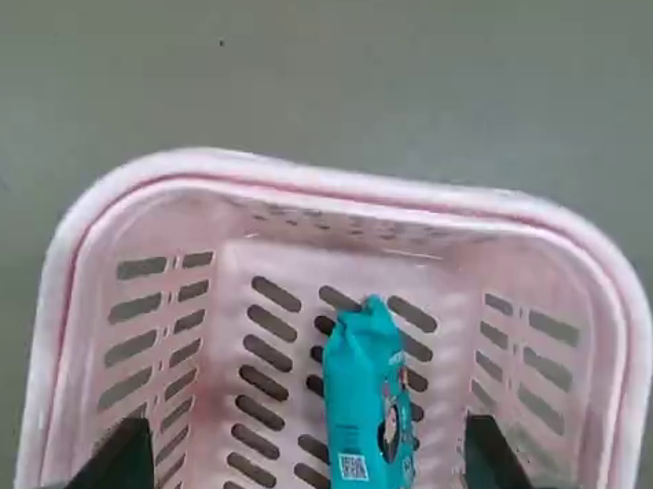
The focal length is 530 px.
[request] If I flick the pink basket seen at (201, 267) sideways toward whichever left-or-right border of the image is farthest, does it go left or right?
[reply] right
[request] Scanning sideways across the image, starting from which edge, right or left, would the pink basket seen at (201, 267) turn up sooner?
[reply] left
